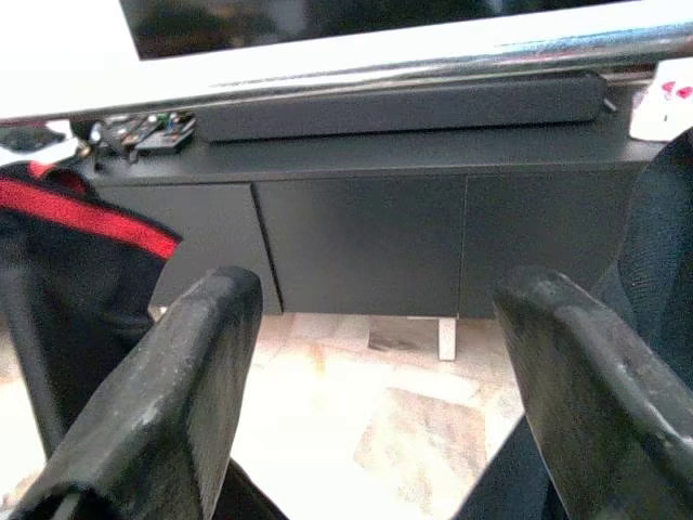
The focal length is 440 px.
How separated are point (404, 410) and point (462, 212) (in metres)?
0.466

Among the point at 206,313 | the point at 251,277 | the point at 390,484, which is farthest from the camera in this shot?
the point at 390,484

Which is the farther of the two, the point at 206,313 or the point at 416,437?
the point at 416,437

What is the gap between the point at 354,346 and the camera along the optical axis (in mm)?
1118

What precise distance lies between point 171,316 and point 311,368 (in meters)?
1.040

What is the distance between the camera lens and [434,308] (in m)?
0.866

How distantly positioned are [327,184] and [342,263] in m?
0.165

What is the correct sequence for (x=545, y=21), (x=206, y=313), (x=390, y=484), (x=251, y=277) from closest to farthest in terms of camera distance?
(x=206, y=313) → (x=251, y=277) → (x=545, y=21) → (x=390, y=484)

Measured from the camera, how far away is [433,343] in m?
1.092

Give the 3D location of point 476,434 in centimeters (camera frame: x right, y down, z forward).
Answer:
(25.7, 35.6, 88.7)

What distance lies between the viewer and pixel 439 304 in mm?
861

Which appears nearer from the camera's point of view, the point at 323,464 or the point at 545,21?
the point at 545,21

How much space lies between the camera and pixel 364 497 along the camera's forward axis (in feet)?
2.673

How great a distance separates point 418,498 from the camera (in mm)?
802

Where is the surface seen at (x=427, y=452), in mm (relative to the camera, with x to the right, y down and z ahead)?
(153, 384, 871)

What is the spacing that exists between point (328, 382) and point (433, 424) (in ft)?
0.855

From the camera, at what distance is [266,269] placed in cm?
89.2

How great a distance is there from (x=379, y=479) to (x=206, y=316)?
0.876m

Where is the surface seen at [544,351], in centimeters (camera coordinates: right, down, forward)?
(3.5, 1.7, 7.9)

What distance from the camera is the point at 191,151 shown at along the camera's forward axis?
0.889m

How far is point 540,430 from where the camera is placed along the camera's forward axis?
0.265 ft

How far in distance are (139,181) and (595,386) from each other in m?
0.909

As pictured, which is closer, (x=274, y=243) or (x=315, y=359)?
(x=274, y=243)
